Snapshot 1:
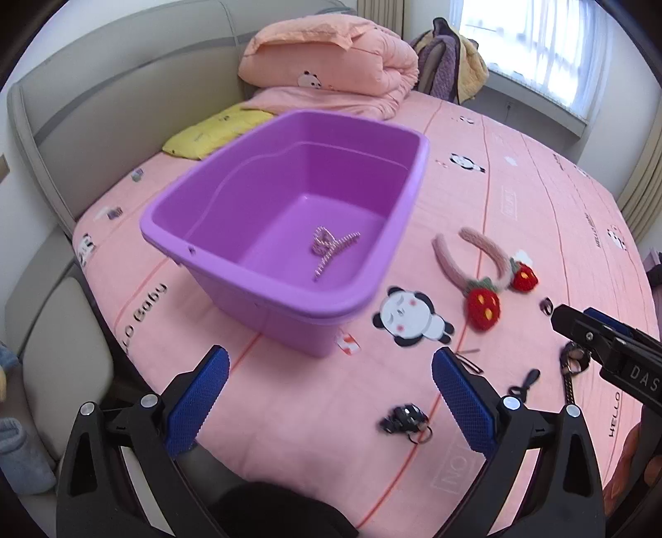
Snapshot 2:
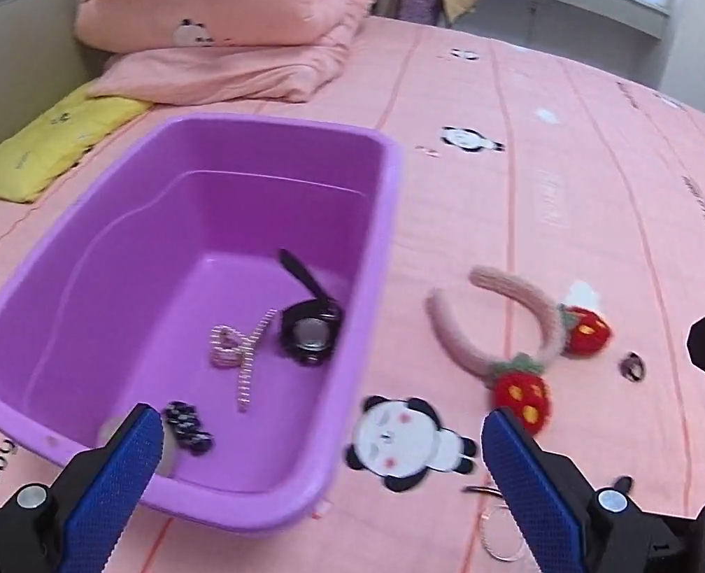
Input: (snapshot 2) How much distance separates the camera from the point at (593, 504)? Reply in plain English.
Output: The camera is 0.068m from the point at (593, 504).
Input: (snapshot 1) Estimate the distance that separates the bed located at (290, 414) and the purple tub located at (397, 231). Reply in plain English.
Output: I get 0.240m.
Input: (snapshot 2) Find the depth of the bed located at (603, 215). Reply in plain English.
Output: Roughly 0.639m from the viewpoint.
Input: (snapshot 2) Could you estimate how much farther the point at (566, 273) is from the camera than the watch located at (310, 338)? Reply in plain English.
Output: 0.112m farther.
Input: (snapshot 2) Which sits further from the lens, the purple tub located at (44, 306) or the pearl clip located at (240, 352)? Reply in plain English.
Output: The pearl clip is the more distant one.
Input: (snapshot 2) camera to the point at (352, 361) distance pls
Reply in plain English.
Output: The depth is 0.224m.
